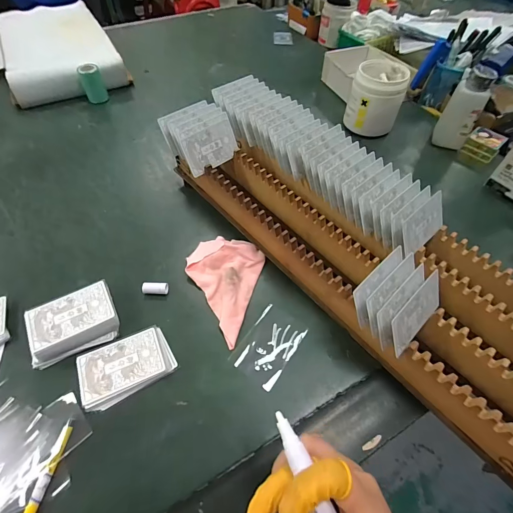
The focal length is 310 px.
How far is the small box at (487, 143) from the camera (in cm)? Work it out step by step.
Edges: (467, 137), (499, 152)
Physical size ≈ 6.4 cm
Size in the image = √((499 - 467)² + (152 - 137)²) = 35 px
Depth = focal length × physical size / size in the image = 310 × 6.4 / 35 = 56.7 cm
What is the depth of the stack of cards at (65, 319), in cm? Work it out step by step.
Edges: (28, 346), (115, 309)
Physical size ≈ 10.8 cm
Size in the image = √((115 - 28)² + (346 - 309)²) = 95 px
Depth = focal length × physical size / size in the image = 310 × 10.8 / 95 = 35.2 cm
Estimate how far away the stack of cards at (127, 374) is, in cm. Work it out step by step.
Edges: (79, 392), (173, 354)
Physical size ≈ 11.1 cm
Size in the image = √((173 - 79)² + (392 - 354)²) = 101 px
Depth = focal length × physical size / size in the image = 310 × 11.1 / 101 = 34.1 cm
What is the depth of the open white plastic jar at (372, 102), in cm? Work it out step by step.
Edges: (388, 59), (362, 136)
Physical size ≈ 15.3 cm
Size in the image = √((388 - 362)² + (136 - 59)²) = 81 px
Depth = focal length × physical size / size in the image = 310 × 15.3 / 81 = 58.6 cm
